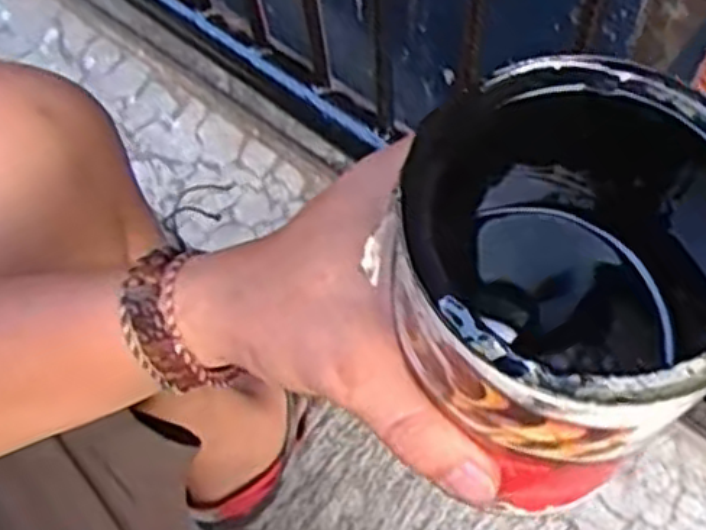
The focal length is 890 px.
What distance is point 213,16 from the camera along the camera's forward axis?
0.696m

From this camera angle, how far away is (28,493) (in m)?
0.414

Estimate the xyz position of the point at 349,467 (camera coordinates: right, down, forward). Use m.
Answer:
(-0.003, 0.171, 0.760)

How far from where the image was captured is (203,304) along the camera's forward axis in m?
0.298

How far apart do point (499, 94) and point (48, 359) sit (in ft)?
0.630

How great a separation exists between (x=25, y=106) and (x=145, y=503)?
0.716 ft

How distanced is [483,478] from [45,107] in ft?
0.878

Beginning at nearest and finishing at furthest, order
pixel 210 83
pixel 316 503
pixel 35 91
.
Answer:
1. pixel 35 91
2. pixel 316 503
3. pixel 210 83

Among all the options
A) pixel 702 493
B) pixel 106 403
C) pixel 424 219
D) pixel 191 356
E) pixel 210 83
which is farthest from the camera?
pixel 210 83

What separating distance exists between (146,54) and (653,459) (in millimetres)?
591

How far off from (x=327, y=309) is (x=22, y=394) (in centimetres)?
13.5

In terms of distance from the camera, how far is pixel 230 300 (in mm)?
294

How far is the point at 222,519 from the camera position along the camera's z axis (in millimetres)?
714

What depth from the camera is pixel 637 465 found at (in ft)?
2.254

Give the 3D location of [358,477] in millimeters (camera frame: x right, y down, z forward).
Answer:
(4, 179, 757)

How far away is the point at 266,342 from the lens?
284 mm

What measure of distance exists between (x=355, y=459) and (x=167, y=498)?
10.84 inches

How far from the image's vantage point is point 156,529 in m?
0.504

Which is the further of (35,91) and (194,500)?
(194,500)

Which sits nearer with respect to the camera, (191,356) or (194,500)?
(191,356)

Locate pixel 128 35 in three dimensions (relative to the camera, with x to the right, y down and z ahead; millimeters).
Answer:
(-226, -230, 889)

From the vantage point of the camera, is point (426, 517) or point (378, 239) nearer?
point (378, 239)

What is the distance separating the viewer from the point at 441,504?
73.4cm
